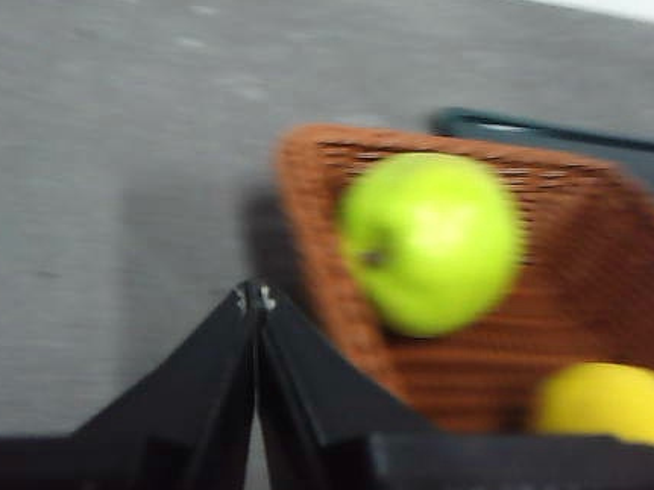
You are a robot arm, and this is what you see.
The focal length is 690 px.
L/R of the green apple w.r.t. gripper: Right.
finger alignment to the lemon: 12 centimetres to the right, then 8 centimetres down.
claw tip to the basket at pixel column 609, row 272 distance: 26 centimetres.
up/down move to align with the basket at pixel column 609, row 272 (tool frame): 9 centimetres down.
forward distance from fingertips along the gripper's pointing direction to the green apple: 11 centimetres.
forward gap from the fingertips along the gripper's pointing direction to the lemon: 6 centimetres.
